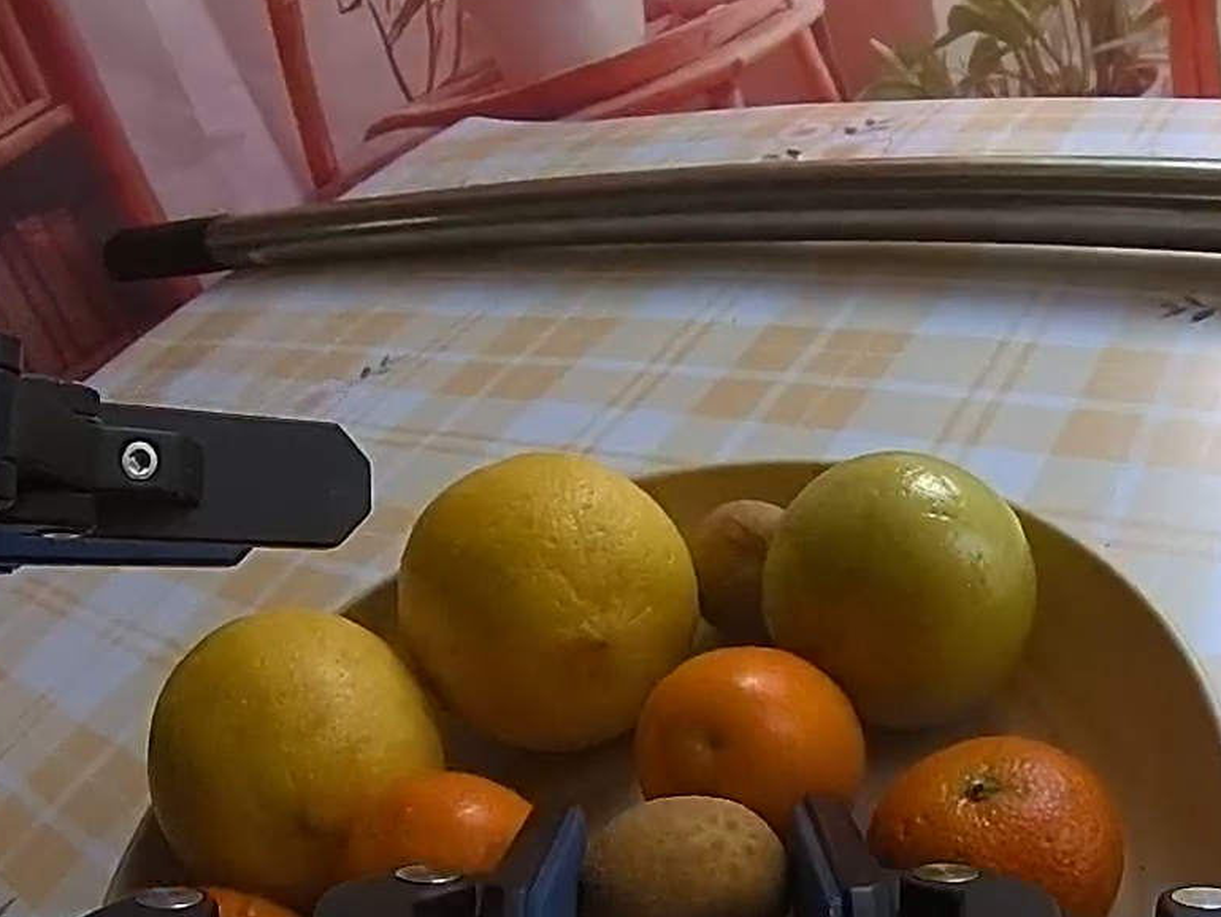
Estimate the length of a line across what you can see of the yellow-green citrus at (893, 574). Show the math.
True span ≈ 4.6 cm
Edge pixels: (800, 493), (1011, 678)
Apparent span = √((1011 - 800)² + (678 - 493)²) = 281 px
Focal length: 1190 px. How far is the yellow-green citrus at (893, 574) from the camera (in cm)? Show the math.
Depth = focal length × true span / apparent span = 1190 × 4.6 / 281 = 19.5 cm
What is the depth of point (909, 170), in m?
0.352
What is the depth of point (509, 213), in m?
0.452
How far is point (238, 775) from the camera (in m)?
0.181
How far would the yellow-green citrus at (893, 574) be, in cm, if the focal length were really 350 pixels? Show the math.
Depth = focal length × true span / apparent span = 350 × 4.6 / 281 = 5.7 cm
